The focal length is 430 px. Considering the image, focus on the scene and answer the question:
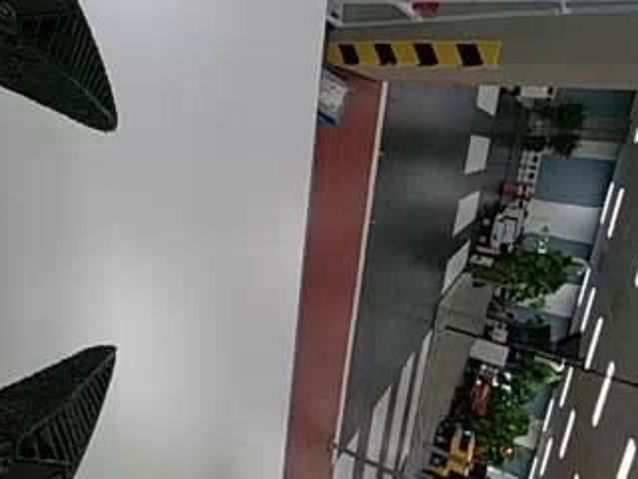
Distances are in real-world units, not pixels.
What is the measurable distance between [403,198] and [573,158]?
9.63 meters

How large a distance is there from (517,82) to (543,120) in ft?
35.39

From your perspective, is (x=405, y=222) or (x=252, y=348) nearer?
(x=252, y=348)

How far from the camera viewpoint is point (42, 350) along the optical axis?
0.976 feet

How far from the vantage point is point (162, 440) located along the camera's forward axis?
0.44 m

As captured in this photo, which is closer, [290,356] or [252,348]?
[252,348]

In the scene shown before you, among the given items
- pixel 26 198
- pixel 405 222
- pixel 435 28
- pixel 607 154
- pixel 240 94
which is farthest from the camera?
pixel 607 154

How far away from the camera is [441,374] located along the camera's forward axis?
25.856 feet

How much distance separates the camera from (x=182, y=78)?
36.3cm

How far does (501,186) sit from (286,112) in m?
11.21

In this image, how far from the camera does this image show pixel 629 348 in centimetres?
690.4

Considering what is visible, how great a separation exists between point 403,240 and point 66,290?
4032 millimetres

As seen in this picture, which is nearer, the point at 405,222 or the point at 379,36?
the point at 379,36

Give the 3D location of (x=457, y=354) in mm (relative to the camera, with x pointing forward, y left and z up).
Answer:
(9031, -2804, -2343)

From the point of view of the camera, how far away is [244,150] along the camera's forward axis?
0.46m

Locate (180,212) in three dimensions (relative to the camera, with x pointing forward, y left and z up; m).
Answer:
(0.393, 0.129, 0.025)

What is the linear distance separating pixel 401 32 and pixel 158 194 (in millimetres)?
1924

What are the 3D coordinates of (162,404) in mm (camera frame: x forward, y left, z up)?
(424, 158, -166)

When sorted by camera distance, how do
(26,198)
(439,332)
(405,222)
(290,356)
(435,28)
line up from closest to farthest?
1. (26,198)
2. (290,356)
3. (435,28)
4. (405,222)
5. (439,332)

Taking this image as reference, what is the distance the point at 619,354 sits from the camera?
7379mm

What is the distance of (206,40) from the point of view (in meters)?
0.38

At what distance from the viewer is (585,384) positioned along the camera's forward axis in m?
8.35

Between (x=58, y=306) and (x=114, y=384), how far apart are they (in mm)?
99
